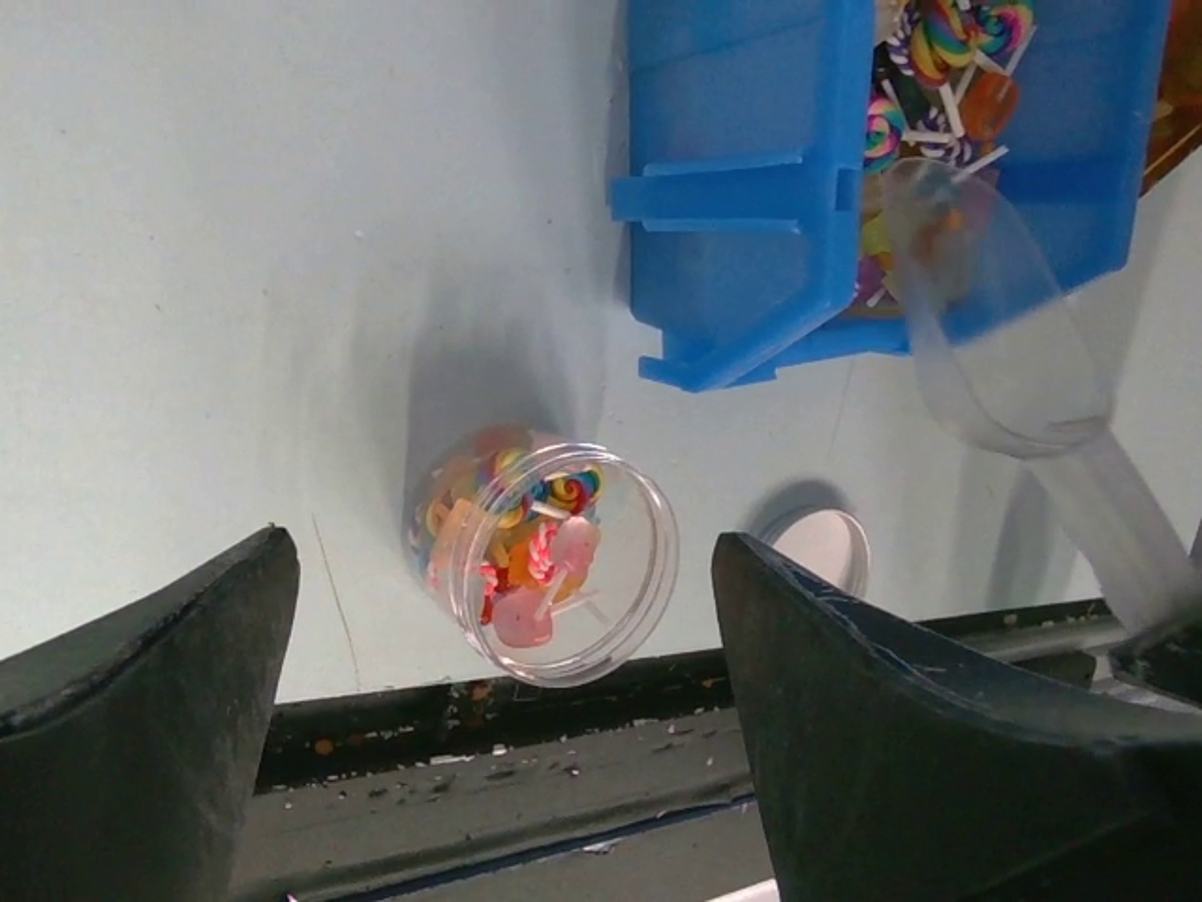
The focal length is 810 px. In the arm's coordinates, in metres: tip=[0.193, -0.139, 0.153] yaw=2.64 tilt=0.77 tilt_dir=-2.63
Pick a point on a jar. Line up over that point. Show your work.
Jar: at (543, 530)
Where the gripper would land: (307, 408)
Offset right in the image ≈ 0.073 m
Offset up in the image ≈ -0.046 m
Image right, in the arm's axes = (cos(yaw), sin(yaw)) = (cos(2.64), sin(2.64)) = (-0.877, 0.481)
Image up, in the arm's axes = (-sin(yaw), cos(yaw)) = (-0.481, -0.877)
Move = offset right × image right + offset up × image up = 0.073 × (-0.877, 0.481) + (-0.046) × (-0.481, -0.877) = (-0.042, 0.075) m
Target = tip + move = (0.193, -0.139) + (-0.042, 0.075) = (0.151, -0.064) m
Length of the move = √((-0.042)² + 0.075²) = 0.086 m
Lined up to begin with (within 0.02 m)? 0.086 ≥ 0.02, so no
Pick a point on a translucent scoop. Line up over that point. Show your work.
Translucent scoop: at (1018, 395)
Where the gripper would land: (307, 408)
Offset right in the image ≈ 0.231 m
Offset up in the image ≈ 0.001 m
Image right, in the arm's axes = (cos(yaw), sin(yaw)) = (cos(2.64), sin(2.64)) = (-0.877, 0.481)
Image up, in the arm's axes = (-sin(yaw), cos(yaw)) = (-0.481, -0.877)
Move = offset right × image right + offset up × image up = 0.231 × (-0.877, 0.481) + 0.001 × (-0.481, -0.877) = (-0.203, 0.110) m
Target = tip + move = (0.193, -0.139) + (-0.203, 0.110) = (-0.010, -0.029) m
Length of the move = √((-0.203)² + 0.110²) = 0.231 m
Lined up to begin with (within 0.02 m)? 0.231 ≥ 0.02, so no
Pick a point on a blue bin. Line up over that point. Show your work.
Blue bin: at (737, 198)
Where the gripper would land: (307, 408)
Offset right in the image ≈ 0.116 m
Offset up in the image ≈ 0.067 m
Image right, in the arm's axes = (cos(yaw), sin(yaw)) = (cos(2.64), sin(2.64)) = (-0.877, 0.481)
Image up, in the arm's axes = (-sin(yaw), cos(yaw)) = (-0.481, -0.877)
Move = offset right × image right + offset up × image up = 0.116 × (-0.877, 0.481) + 0.067 × (-0.481, -0.877) = (-0.134, -0.003) m
Target = tip + move = (0.193, -0.139) + (-0.134, -0.003) = (0.059, -0.142) m
Length of the move = √((-0.134)² + (-0.003)²) = 0.134 m
Lined up to begin with (within 0.02 m)? 0.134 ≥ 0.02, so no
